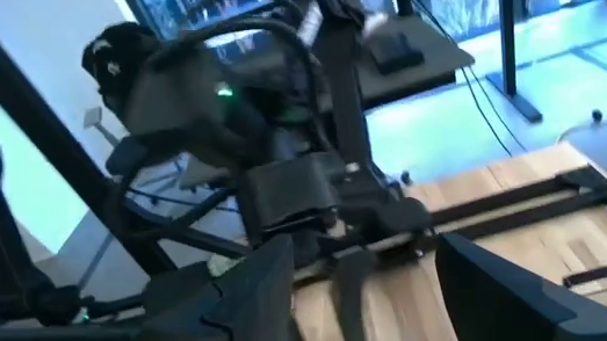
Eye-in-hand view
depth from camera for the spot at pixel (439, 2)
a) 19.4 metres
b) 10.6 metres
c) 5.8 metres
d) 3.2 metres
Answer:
d
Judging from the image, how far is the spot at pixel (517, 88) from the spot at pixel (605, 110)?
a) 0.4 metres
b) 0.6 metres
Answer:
b
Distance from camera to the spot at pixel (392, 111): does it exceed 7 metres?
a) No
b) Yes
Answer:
a
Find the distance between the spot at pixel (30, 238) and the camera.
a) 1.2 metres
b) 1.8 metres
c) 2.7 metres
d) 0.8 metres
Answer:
c
